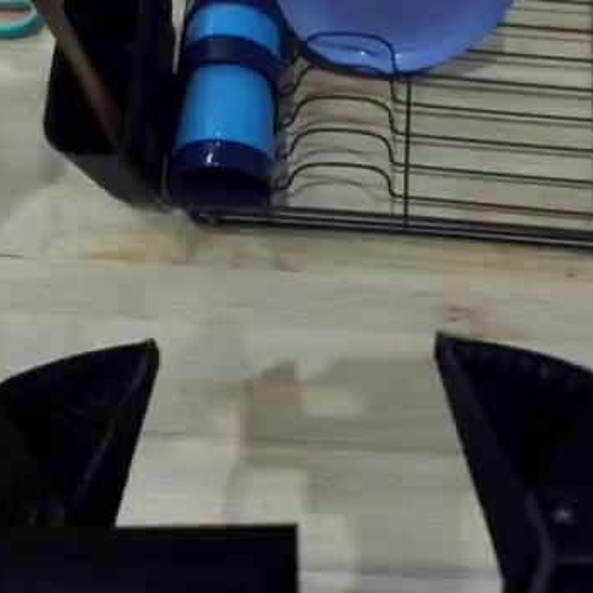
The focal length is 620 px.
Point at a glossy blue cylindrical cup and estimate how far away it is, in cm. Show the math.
Location: (230, 59)
Edge pixels: (184, 101), (273, 107)
Size in pixels = sqrt((273 - 184)^2 + (107 - 101)^2) = 89 px
Physical size ≈ 6.4 cm
Depth = focal length * physical size / size in pixels = 620 * 6.4 / 89 = 44.6 cm
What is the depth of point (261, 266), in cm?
49.6
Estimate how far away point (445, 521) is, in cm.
46.1
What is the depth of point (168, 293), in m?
0.491
